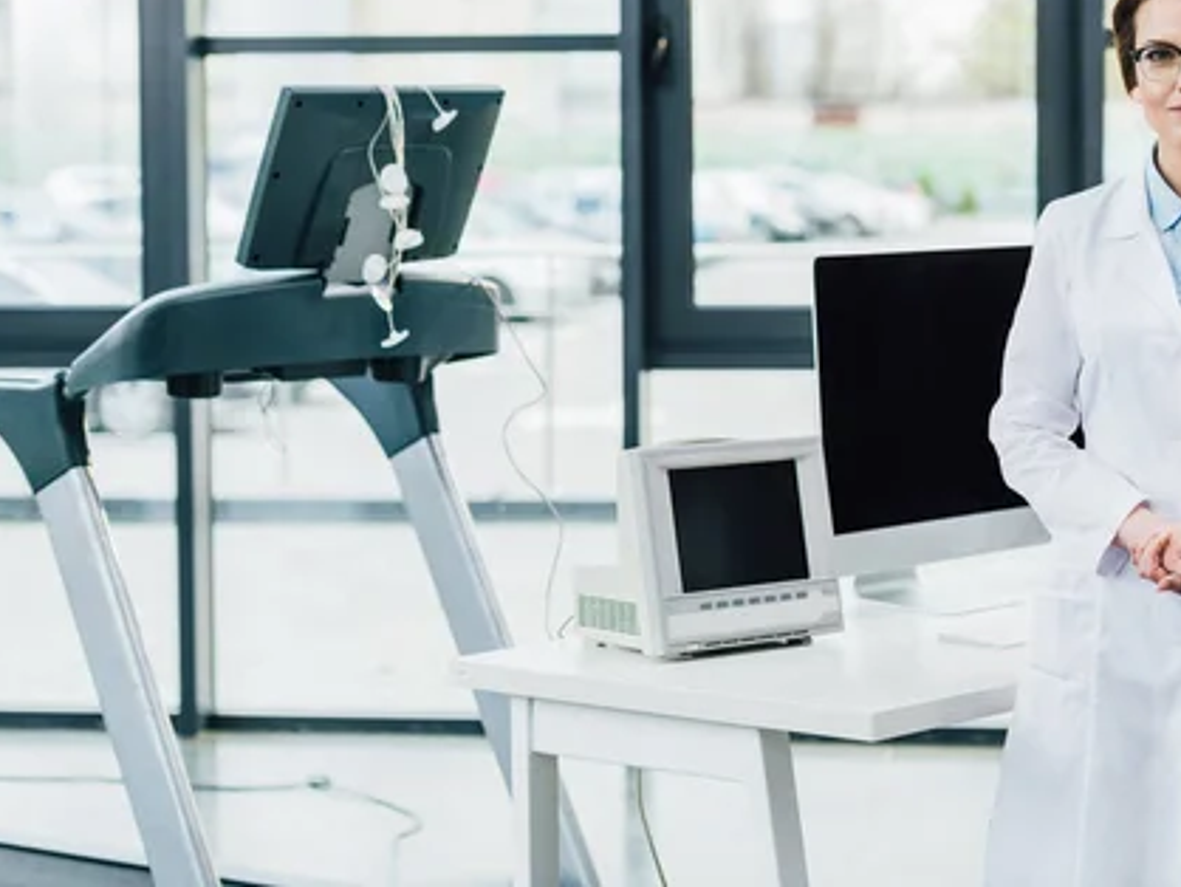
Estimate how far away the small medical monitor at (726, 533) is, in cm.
263.3
